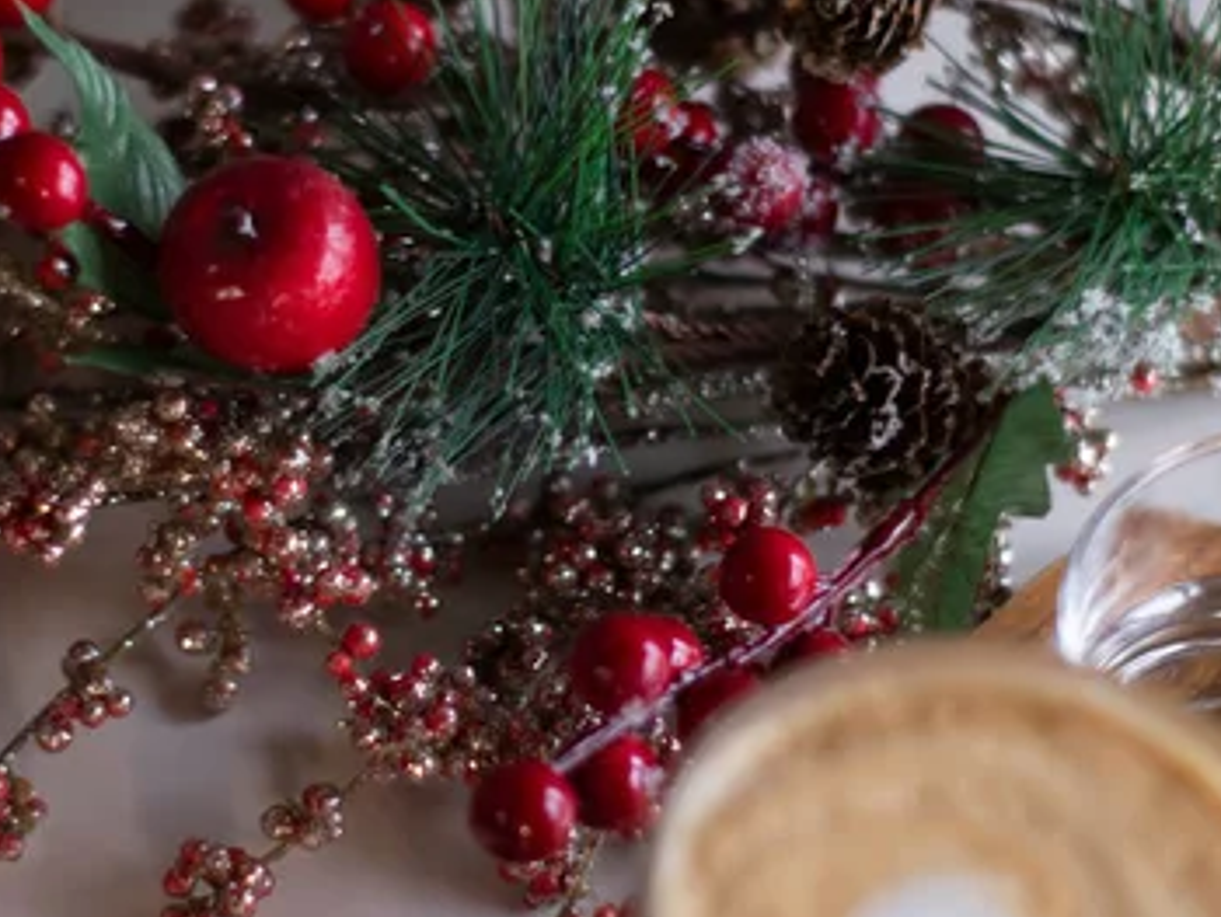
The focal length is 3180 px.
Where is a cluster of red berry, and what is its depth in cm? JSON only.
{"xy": [643, 695], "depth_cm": 46.1}
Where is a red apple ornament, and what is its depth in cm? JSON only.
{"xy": [270, 263], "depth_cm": 46.0}
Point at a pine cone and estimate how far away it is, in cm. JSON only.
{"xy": [880, 395], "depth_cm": 49.2}
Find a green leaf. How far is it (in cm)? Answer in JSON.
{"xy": [982, 510], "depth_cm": 49.7}
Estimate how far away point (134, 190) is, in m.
0.499
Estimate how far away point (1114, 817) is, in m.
0.412
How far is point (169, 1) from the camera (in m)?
0.600
